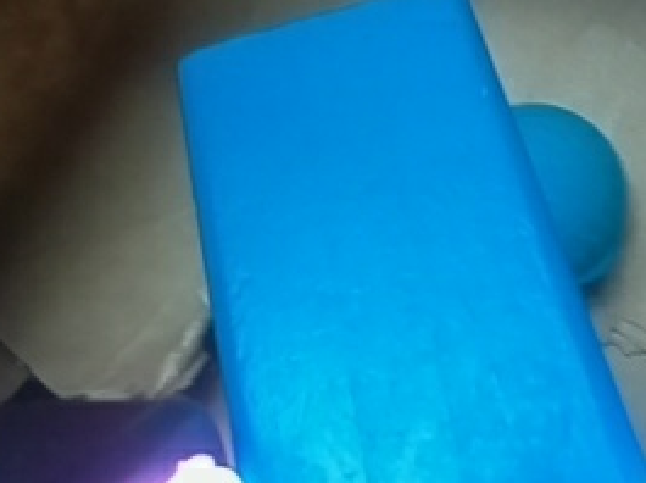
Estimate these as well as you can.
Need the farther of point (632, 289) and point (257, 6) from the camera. point (257, 6)
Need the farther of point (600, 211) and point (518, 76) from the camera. point (518, 76)
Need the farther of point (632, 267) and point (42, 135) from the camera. point (42, 135)
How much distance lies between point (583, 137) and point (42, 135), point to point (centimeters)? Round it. about 15 cm
